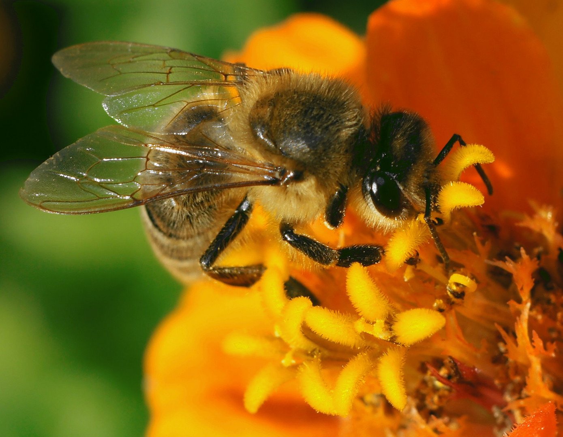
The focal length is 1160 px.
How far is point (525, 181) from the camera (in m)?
0.05
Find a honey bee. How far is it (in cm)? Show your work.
Location: (236, 156)
Edges: (47, 159), (490, 186)
Size in pixels = √((490 - 47)² + (186 - 159)²) = 444 px
Physical size ≈ 1.6 cm
Depth = focal length × physical size / size in pixels = 1160 × 1.6 / 444 = 4.2 cm
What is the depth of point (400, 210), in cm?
4.0
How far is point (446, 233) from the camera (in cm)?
4.4
